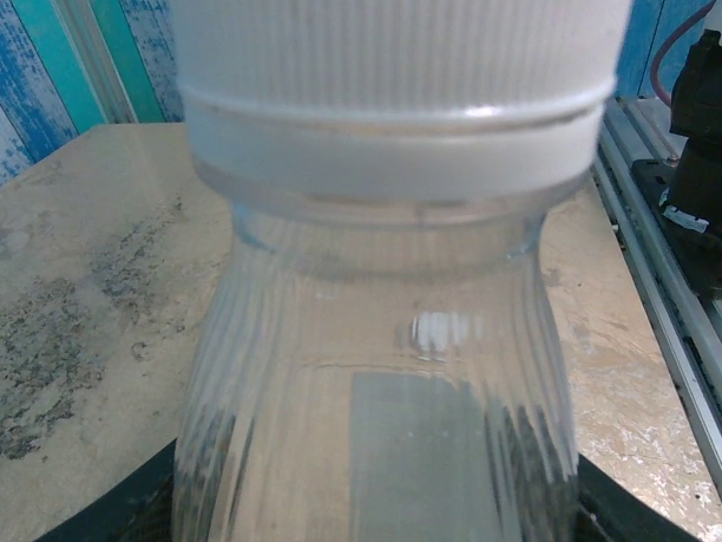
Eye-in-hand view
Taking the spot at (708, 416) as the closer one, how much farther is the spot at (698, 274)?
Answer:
The gap is 7.6 cm.
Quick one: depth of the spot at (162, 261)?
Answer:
Somewhere near 41.9 cm.
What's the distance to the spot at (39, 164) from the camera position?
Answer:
The camera is 62.7 cm from the spot at (39, 164).
